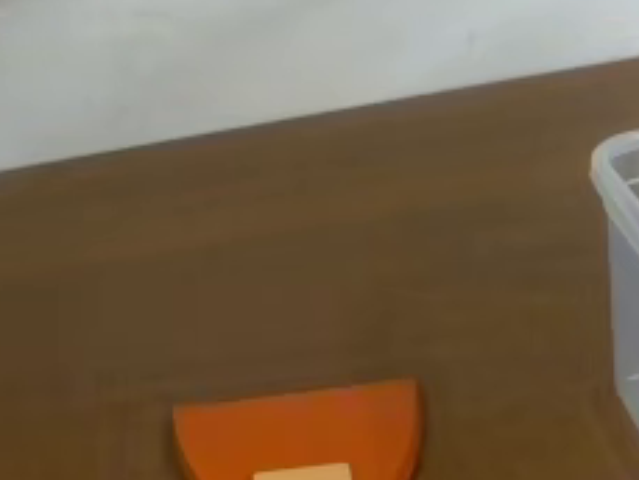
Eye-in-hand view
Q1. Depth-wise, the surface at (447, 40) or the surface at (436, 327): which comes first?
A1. surface at (436, 327)

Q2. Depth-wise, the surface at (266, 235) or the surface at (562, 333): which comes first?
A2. surface at (562, 333)

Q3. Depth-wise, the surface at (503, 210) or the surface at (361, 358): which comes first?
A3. surface at (361, 358)

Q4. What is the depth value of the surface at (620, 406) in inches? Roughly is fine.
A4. 14

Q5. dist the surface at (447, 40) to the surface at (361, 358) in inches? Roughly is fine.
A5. 12

